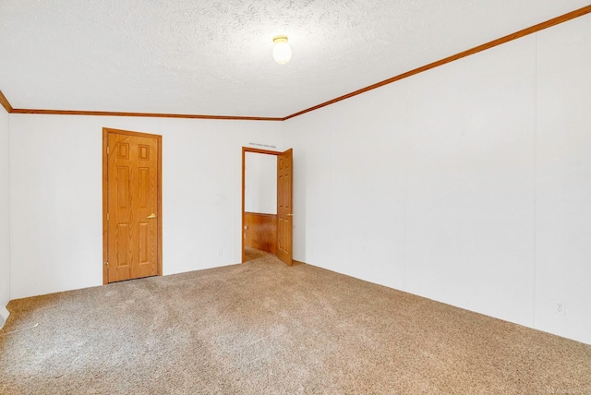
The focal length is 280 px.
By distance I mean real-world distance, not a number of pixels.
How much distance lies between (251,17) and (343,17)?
0.74 meters

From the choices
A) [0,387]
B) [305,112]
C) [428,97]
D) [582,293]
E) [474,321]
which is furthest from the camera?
[305,112]

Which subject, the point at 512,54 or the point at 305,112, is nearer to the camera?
the point at 512,54

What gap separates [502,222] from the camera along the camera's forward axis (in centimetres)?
288

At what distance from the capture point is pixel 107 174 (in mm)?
4145

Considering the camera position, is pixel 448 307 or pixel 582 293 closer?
pixel 582 293

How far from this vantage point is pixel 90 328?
9.13 feet

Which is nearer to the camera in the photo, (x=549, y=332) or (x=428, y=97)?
(x=549, y=332)

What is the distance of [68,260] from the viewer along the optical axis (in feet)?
13.0

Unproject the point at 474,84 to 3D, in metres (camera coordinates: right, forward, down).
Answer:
(1.95, 3.07, -1.24)

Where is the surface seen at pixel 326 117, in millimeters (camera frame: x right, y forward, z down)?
(534, 4844, -1378)

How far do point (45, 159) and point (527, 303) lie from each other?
5.97 m

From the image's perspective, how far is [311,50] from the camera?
2.82 meters

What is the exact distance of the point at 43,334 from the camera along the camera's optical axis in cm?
266

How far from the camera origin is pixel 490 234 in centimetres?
296

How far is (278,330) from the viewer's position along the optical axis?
2703 mm

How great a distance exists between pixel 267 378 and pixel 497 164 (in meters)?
2.96

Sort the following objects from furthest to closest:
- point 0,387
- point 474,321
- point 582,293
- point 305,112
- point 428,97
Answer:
point 305,112, point 428,97, point 474,321, point 582,293, point 0,387

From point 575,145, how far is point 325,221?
3215 millimetres

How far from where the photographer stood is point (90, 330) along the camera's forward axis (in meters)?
2.72

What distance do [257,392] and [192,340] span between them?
3.14ft

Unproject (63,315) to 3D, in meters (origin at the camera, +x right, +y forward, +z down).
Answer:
(-2.55, 3.09, 1.29)

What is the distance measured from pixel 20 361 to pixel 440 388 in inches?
125
